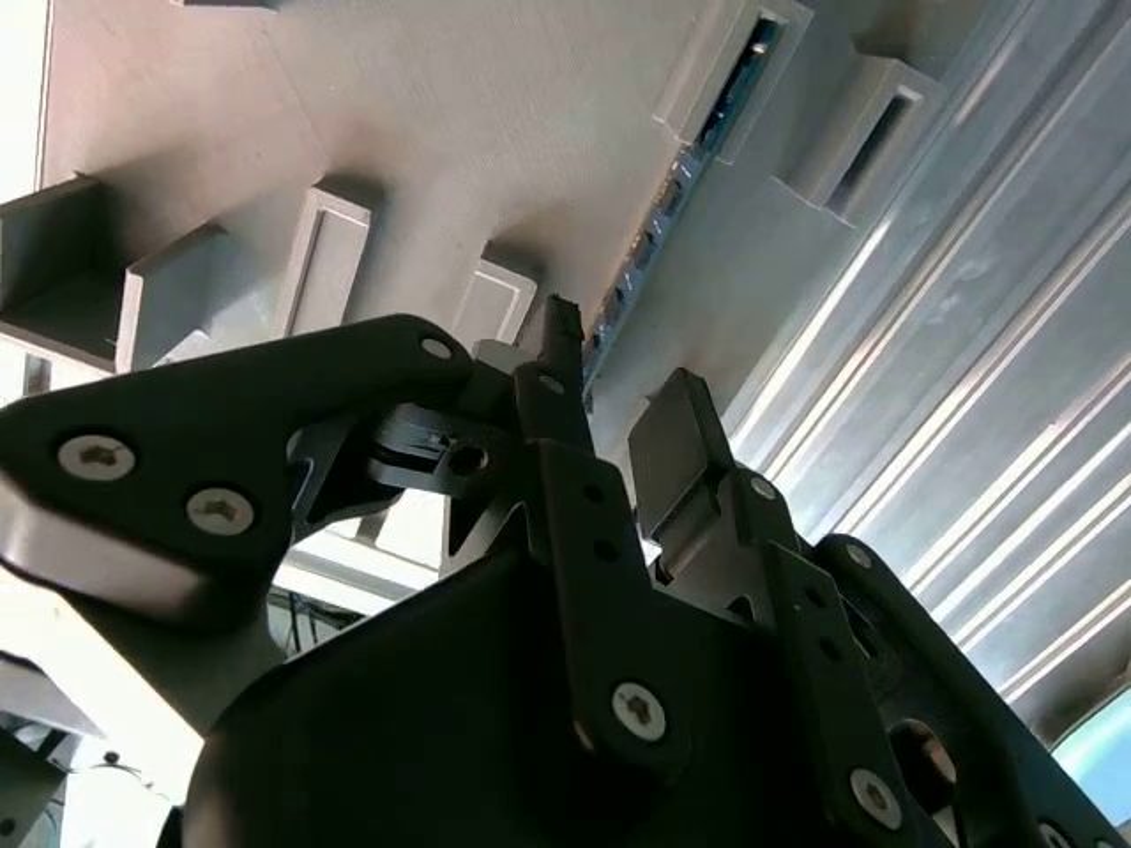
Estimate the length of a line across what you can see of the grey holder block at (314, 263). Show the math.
Physical span ≈ 1.8 cm
Opposite edges: (291, 256), (356, 277)
Span in the image = √((356 − 291)² + (277 − 256)²) = 68 px
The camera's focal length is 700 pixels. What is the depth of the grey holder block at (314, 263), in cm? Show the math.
Distance from the camera = focal length × physical span / span in the image = 700 × 1.8 / 68 = 18.5 cm
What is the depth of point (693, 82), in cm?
16.9
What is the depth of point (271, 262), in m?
0.202
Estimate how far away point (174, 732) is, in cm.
6.2
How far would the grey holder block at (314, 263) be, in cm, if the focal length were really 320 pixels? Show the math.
Distance from the camera = focal length × physical span / span in the image = 320 × 1.8 / 68 = 8.5 cm
